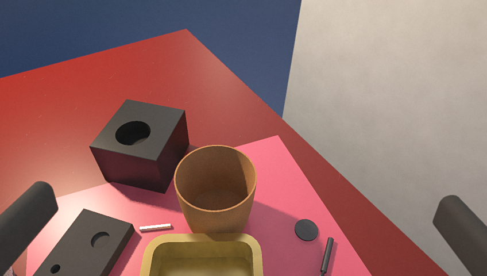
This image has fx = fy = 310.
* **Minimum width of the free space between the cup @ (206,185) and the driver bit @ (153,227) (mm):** 16
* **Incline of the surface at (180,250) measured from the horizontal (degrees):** 90
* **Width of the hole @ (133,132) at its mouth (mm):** 36
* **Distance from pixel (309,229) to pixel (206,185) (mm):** 116
